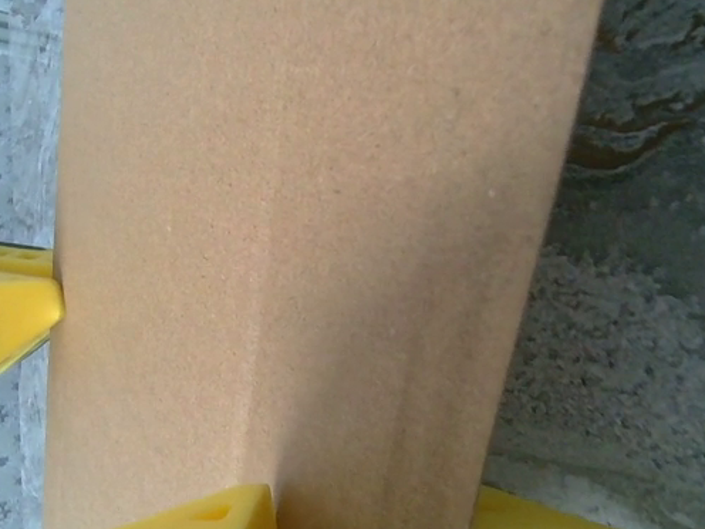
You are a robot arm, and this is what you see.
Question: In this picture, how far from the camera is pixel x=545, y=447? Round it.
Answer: 11 cm or so.

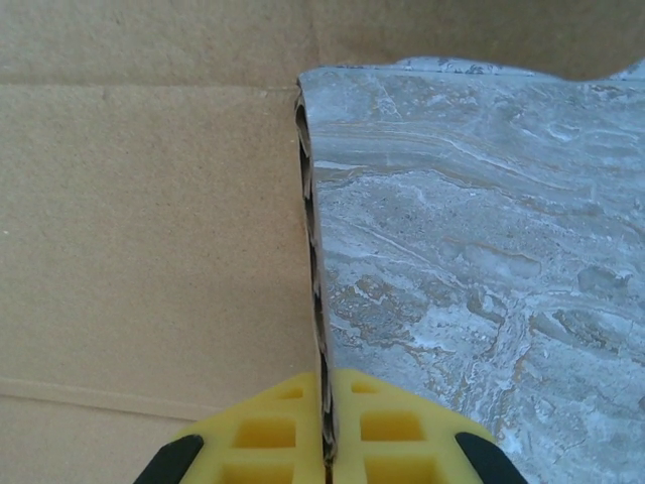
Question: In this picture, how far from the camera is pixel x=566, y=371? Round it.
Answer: 24 cm or so.

